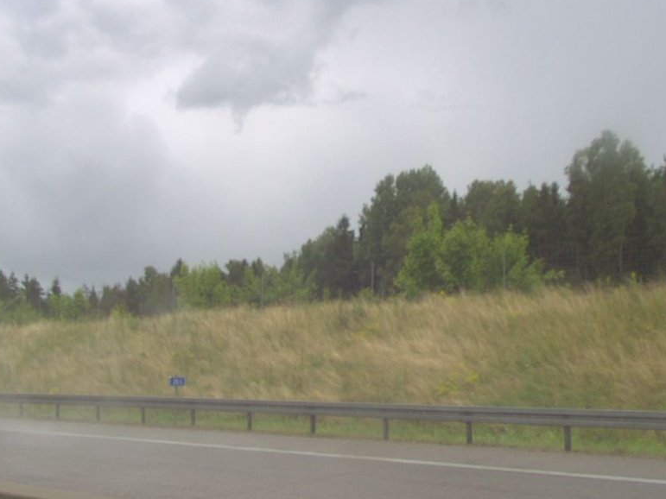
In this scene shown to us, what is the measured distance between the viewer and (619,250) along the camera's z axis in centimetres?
7446

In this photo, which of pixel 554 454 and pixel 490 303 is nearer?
pixel 554 454

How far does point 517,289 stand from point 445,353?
123 inches

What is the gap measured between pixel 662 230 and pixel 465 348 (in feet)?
175

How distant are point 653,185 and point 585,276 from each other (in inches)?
2283

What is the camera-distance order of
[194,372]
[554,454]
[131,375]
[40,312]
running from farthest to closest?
[131,375] → [194,372] → [40,312] → [554,454]

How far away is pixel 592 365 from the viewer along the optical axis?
68.6 ft

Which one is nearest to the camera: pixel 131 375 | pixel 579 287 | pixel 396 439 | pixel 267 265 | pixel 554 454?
pixel 554 454

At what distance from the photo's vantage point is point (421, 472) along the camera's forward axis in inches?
472

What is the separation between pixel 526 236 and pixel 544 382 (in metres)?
8.71

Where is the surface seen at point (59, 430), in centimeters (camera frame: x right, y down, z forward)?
(-550, 351, 1677)

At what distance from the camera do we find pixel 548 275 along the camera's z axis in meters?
28.5

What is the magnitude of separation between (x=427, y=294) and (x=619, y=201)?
52.2m

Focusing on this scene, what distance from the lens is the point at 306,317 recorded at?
29748 mm

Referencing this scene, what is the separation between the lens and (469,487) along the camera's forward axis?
34.6 feet

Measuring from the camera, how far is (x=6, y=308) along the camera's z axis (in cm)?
1986

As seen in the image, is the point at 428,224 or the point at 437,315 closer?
the point at 437,315

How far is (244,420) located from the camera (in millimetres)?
21393

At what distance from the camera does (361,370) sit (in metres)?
24.2

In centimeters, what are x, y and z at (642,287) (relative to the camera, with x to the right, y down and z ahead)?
(826, 105, 2369)

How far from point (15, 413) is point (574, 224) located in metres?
65.0

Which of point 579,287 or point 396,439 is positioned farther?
point 579,287

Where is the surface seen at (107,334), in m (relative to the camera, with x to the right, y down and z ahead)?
(-9.60, 3.49, 35.97)
